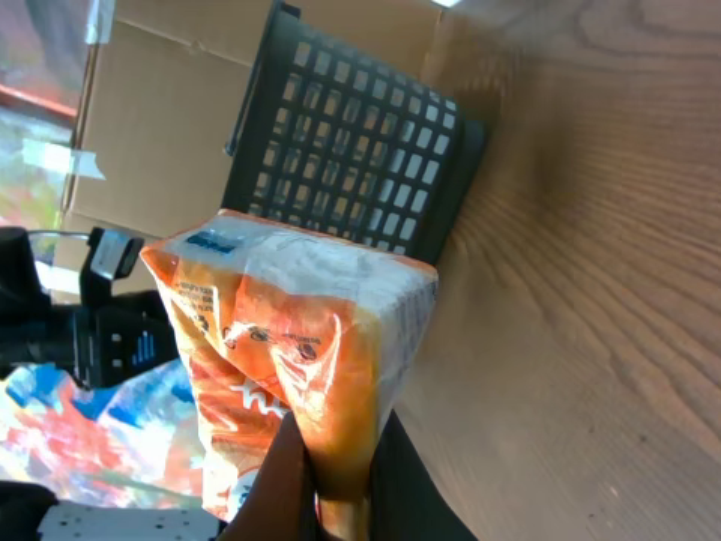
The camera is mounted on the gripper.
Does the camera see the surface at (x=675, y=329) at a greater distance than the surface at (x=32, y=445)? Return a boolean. False
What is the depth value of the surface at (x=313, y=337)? In this image, the depth of the surface at (x=313, y=337) is roughly 7.5 cm.
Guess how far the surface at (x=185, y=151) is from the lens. The range from the camera to the surface at (x=185, y=151) is 86.8 cm.
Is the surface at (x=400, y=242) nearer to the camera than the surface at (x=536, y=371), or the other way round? Between the surface at (x=536, y=371) and the surface at (x=400, y=242), the one that comes first in depth is the surface at (x=536, y=371).
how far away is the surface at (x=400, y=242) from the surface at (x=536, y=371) The estimated distance from the surface at (x=400, y=242) to the surface at (x=536, y=371) is 25.7 cm.
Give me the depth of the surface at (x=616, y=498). Along the camera's viewing axis, the surface at (x=616, y=498) is 27.8 cm out.
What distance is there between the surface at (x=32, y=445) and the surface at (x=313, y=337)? The vector from the surface at (x=32, y=445) to the surface at (x=313, y=337) has a length of 122.3 cm.
